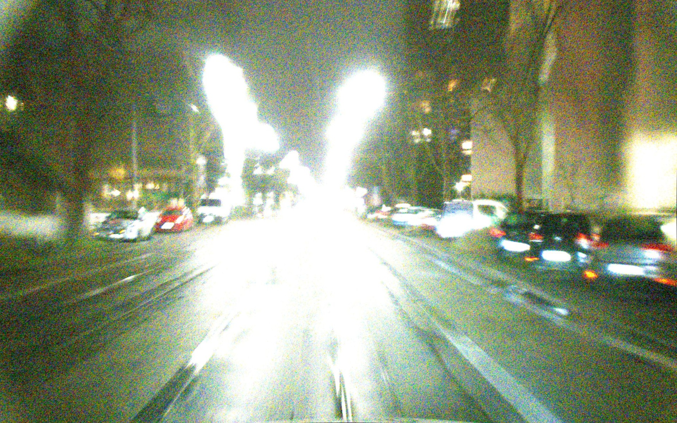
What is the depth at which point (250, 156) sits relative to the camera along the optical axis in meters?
71.1

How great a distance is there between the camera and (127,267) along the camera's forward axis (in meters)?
14.5

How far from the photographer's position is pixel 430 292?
10.4 metres

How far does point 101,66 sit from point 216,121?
748 inches

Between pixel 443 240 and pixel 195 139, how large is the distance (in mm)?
20649

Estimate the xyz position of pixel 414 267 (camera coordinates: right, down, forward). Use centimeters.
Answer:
(184, 149, 1495)

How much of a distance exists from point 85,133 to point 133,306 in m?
14.4

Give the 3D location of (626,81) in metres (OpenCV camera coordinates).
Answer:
(15.93, -6.81, 32.16)

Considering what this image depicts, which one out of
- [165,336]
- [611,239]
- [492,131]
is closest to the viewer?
[165,336]

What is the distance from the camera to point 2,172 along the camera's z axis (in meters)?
47.1

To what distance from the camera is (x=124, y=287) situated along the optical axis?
10.6 meters

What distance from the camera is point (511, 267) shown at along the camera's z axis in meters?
14.8

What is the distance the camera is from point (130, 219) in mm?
25326

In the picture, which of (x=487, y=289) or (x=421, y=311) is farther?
(x=487, y=289)

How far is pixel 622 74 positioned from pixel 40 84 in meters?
29.2

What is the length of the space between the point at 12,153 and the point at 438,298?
32.6m

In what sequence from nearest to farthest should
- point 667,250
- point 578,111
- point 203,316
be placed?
point 203,316
point 667,250
point 578,111

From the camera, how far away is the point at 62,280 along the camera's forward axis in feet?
40.2

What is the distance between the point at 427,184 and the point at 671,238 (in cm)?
5568

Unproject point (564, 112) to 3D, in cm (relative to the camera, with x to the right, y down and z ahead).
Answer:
(1277, -528, 3298)

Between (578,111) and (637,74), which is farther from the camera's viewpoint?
(578,111)

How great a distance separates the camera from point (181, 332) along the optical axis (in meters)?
6.91

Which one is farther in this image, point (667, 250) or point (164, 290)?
point (164, 290)
